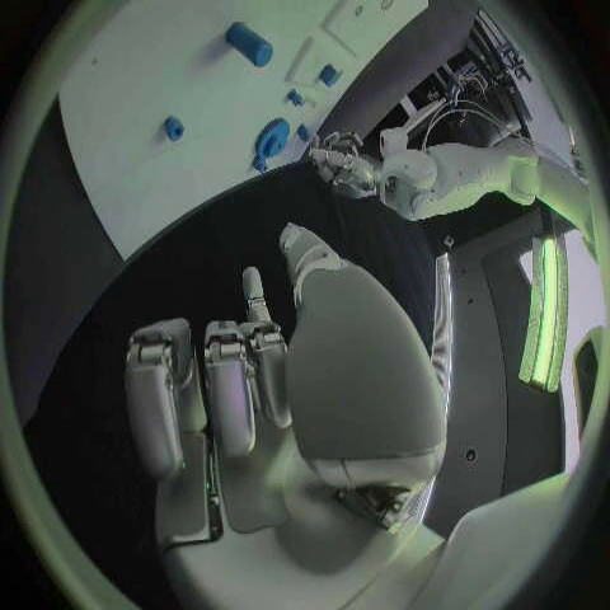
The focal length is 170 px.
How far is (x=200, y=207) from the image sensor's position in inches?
8.82

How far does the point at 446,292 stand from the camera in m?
1.658

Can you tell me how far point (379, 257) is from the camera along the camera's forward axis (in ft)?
3.752

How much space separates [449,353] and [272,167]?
5.977 ft

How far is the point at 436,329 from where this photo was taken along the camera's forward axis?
1.469 meters

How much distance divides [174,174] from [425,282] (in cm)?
214.3

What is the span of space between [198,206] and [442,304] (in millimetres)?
2302

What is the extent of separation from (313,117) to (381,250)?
1123 mm

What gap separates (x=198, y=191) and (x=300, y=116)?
0.608 ft

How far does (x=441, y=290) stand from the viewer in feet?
5.692

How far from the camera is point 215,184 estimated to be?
0.213 meters

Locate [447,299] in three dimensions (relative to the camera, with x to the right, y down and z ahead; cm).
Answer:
(176.2, -5.2, 159.4)

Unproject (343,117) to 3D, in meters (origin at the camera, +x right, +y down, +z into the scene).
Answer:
(0.103, -0.353, 0.304)

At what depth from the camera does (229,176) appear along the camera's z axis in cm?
22.2

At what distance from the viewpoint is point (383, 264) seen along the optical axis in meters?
1.152

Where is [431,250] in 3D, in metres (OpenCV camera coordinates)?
(1.981, -0.650, 2.093)

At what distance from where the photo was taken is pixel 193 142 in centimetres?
12.4

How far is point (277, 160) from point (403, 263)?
4.803 ft
